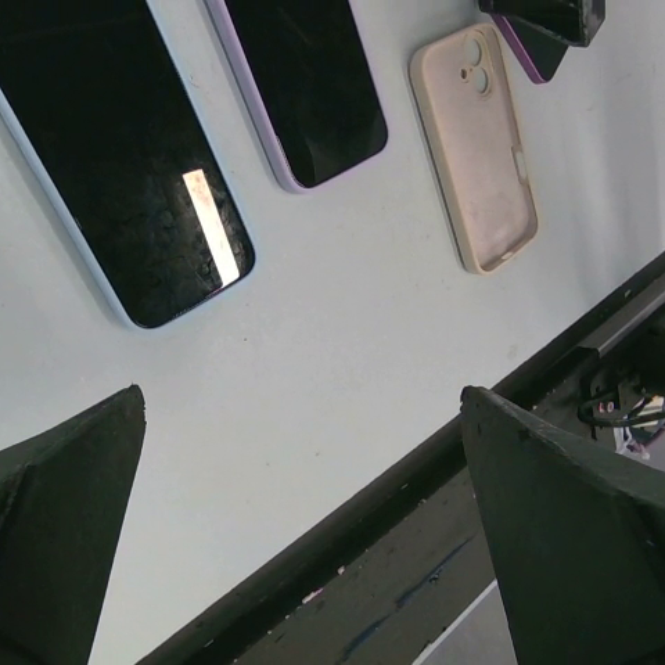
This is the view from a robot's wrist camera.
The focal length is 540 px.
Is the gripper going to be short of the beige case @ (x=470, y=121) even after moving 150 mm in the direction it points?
yes

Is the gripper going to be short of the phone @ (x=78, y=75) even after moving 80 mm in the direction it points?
yes

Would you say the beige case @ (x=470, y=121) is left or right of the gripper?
right

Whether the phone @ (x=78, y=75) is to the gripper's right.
no

